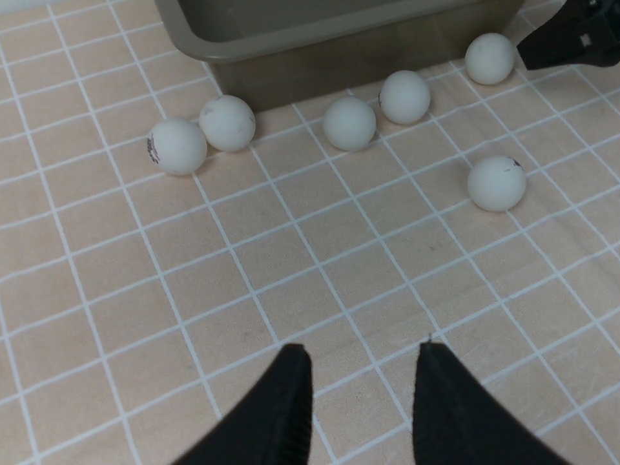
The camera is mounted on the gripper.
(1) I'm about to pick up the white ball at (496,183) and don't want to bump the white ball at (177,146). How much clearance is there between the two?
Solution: 18.4 cm
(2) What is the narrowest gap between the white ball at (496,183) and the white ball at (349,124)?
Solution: 7.6 cm
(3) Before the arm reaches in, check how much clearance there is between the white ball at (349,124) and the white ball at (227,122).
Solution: 4.8 cm
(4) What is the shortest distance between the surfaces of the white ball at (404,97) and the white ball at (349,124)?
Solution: 1.7 cm
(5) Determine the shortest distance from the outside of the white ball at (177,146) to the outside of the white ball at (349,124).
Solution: 8.4 cm
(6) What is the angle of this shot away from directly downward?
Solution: 32°
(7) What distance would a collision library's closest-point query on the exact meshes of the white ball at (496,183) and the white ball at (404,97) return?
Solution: 6.6 cm
